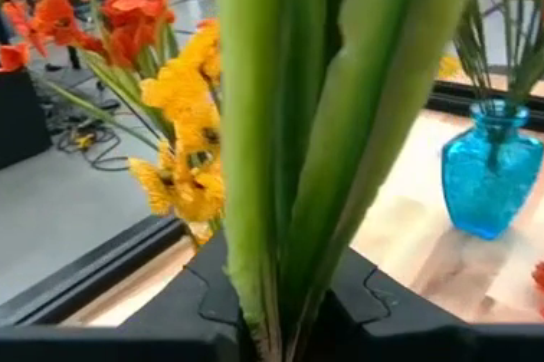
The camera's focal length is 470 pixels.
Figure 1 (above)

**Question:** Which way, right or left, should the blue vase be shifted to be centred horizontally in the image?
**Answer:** Left

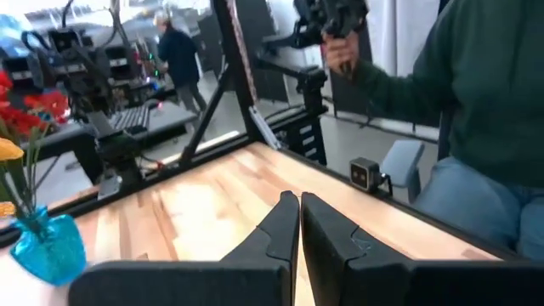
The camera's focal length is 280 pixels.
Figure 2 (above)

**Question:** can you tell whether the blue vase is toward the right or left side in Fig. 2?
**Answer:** Left

